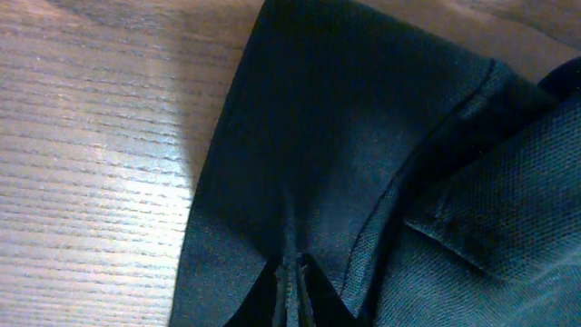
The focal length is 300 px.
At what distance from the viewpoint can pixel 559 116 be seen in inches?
2.72

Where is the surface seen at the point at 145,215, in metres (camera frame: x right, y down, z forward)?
(-0.052, 0.018, 0.103)

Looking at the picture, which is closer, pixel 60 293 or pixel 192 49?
pixel 192 49

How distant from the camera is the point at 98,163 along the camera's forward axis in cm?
9.5

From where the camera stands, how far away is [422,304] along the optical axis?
0.286 feet

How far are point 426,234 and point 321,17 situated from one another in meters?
0.068

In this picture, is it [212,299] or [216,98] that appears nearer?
[216,98]

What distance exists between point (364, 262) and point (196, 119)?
0.075m

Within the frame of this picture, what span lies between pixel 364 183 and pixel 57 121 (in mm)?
98

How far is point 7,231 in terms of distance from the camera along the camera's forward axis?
10.0 centimetres

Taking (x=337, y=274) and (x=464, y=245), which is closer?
(x=464, y=245)

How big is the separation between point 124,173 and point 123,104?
0.075ft

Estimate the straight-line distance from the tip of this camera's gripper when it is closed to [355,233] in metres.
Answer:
0.026

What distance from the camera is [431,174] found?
0.303 ft

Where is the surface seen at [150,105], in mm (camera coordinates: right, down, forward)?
(-44, -18, 90)

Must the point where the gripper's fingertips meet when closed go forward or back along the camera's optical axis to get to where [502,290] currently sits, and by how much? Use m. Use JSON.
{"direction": "back", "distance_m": 0.018}

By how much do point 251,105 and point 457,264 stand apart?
0.074 meters

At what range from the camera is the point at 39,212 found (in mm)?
99

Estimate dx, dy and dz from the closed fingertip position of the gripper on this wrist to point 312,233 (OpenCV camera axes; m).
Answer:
(0.008, -0.009, 0.008)

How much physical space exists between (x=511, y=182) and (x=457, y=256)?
24mm

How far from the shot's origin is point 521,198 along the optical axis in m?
0.071

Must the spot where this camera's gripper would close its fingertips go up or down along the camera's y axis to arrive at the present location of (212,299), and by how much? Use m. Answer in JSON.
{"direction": "down", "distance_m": 0.018}

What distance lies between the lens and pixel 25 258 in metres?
0.104

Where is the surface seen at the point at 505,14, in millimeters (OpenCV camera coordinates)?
(66, -46, 91)

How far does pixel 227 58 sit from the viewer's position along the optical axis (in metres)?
0.088
